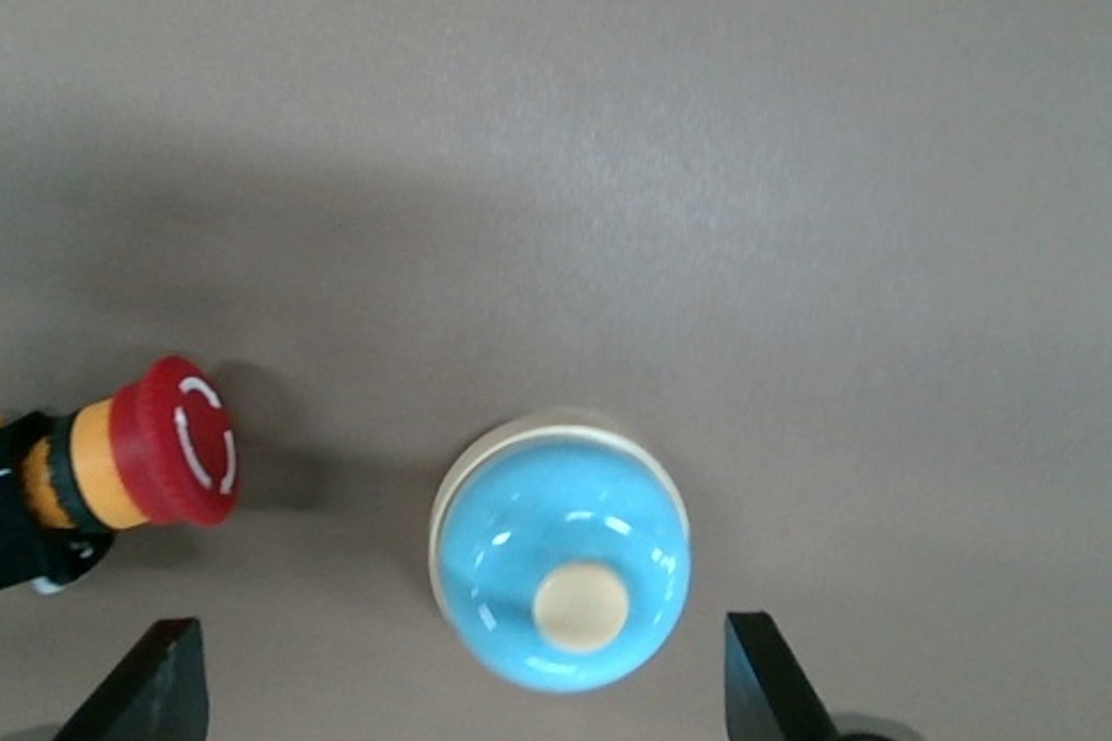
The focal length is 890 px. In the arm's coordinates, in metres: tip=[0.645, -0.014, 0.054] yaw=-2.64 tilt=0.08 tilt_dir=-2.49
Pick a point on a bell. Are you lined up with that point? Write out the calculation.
Bell: pixel (557, 552)
Going straight down, the gripper lands at: (460, 569)
Error right in the picture ≈ 0.020 m
Error up in the picture ≈ 0.005 m
Picture right, in the arm's axes = (cos(yaw), sin(yaw)) = (cos(-2.64), sin(-2.64)) = (-0.877, -0.481)
Picture up, in the arm's axes = (-sin(yaw), cos(yaw)) = (0.481, -0.877)
Move = error right × picture right + error up × picture up = 0.020 × (-0.877, -0.481) + 0.005 × (0.481, -0.877) = (-0.015, -0.014) m
Goal = tip + move = (0.645, -0.014) + (-0.015, -0.014) = (0.630, -0.028) m
Length of the move = √((-0.015)² + (-0.014)²) = 0.021 m
Lined up (within 0.02 m)? 0.021 ≥ 0.02, so no
